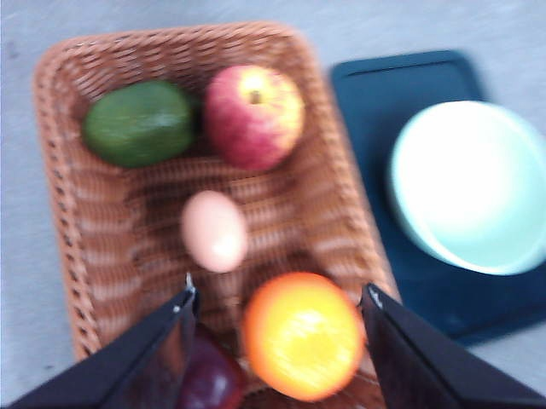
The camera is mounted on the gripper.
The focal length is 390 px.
Let me know whether point (353, 230) is farther from the camera than 500mm. True or false? False.
Which is nearer in depth, point (502, 396) or point (435, 53)? Point (502, 396), by the look of it.
What's the camera's distance to point (326, 360)? Roughly is fine. It's 239mm away.
Could you check which is nearer to the camera, point (34, 43) or point (142, 143)? Point (142, 143), it seems.
